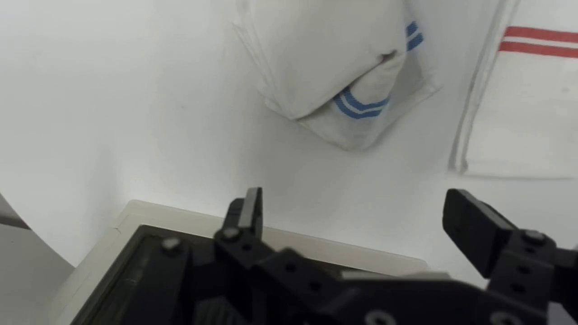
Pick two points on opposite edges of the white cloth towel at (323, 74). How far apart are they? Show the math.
True size: about 19.8 cm
Endpoints: (261, 74), (434, 74)
Size in the image = 434 - 261 = 173 px
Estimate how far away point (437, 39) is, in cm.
36.2
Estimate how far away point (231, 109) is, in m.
0.425
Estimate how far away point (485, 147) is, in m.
0.401
